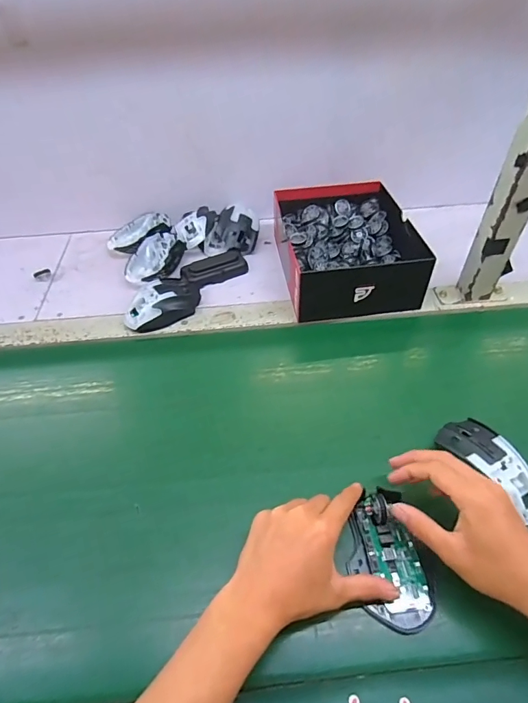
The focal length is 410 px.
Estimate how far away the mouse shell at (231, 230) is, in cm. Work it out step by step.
Edge pixels: (206, 236), (258, 236)
Real size ≈ 9.1 cm
Size in the image = 258 - 206 = 52 px
Distance from the camera = focal length · real size / size in the image = 410 · 9.1 / 52 = 71.8 cm
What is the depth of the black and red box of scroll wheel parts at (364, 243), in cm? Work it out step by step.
Edge pixels: (278, 253), (433, 253)
Real size ≈ 24.4 cm
Size in the image = 433 - 278 = 155 px
Distance from the camera = focal length · real size / size in the image = 410 · 24.4 / 155 = 64.5 cm
